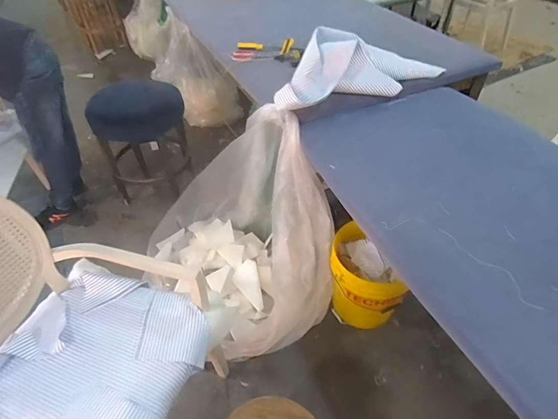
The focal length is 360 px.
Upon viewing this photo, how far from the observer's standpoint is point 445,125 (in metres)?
1.061

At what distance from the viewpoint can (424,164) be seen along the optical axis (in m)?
1.068

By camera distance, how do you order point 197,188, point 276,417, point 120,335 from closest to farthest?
point 276,417 → point 120,335 → point 197,188

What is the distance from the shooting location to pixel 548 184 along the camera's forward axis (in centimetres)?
88.2

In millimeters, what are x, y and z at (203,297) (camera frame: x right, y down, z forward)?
(-214, 251, 1031)

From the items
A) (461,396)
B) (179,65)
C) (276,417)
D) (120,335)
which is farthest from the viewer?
(179,65)

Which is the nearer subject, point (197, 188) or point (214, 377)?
point (214, 377)

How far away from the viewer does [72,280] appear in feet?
3.660

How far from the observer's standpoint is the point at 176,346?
98.1 centimetres

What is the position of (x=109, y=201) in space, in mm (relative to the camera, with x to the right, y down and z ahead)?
(-991, -49, 2116)

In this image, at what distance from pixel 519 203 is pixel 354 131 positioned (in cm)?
51.5

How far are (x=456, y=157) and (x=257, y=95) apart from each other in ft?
3.184

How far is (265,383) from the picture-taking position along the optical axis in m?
1.373

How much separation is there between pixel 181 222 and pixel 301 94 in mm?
1036

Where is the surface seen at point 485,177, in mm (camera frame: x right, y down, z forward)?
(539, -83, 948)

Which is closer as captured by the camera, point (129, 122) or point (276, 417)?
point (276, 417)

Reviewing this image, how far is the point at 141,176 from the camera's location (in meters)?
2.179

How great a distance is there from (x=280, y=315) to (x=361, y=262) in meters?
0.378

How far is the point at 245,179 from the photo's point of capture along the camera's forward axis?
1673 mm

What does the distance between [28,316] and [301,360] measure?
2.976 feet

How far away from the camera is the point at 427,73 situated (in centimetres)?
150.9

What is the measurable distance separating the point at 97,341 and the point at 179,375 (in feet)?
0.800

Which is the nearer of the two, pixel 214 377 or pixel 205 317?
pixel 205 317
